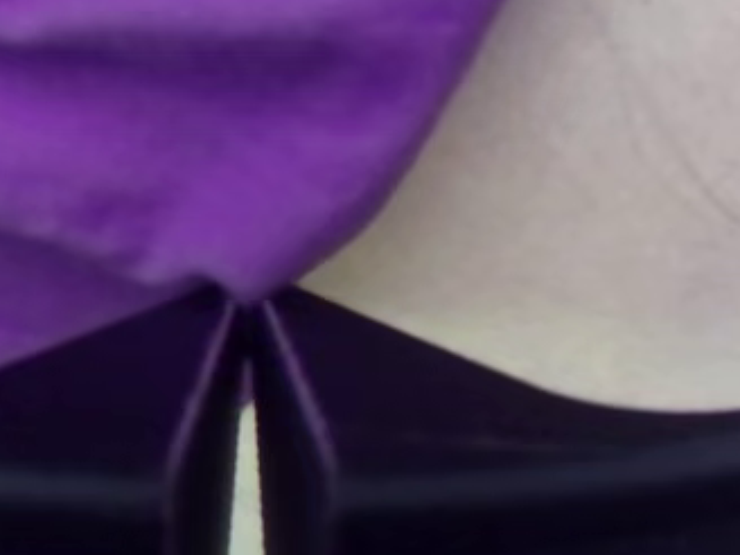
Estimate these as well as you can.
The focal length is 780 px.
Input: Report the depth difference of pixel (589, 95) with respect to pixel (357, 384). Use a full sentence.
Output: The depth of pixel (589, 95) exceeds that of pixel (357, 384) by 3.2 cm.
Input: depth from camera for the shoulder near (258, 219)
Use a full sentence.
Output: The depth at the shoulder near (258, 219) is 9.9 cm.
Input: From this vantage point, how far off is pixel (23, 292)? Use a full sentence.
Output: The depth at pixel (23, 292) is 12.2 cm.
Input: Pixel (59, 23) and pixel (490, 504): which of them is farther from the lens? Use a full sentence.
Output: Between pixel (490, 504) and pixel (59, 23), the one that lies farther from the camera is pixel (59, 23).
Input: How much distance lies between pixel (357, 384) and the shoulder near (258, 219), point to point? Use a full sentence.
Output: The distance from pixel (357, 384) to the shoulder near (258, 219) is 4.3 cm.
Input: distance from camera to pixel (197, 141)? Use a full sentence.
Output: In this image, the depth of pixel (197, 141) is roughly 9.7 cm.
Input: depth from camera for pixel (693, 326)
Use a full sentence.
Output: The camera is separated from pixel (693, 326) by 11.0 cm.
Input: Next, the distance between pixel (490, 504) and pixel (59, 23). Use a full sentence.
Output: Pixel (59, 23) lies at a distance from pixel (490, 504) of about 7.7 cm.
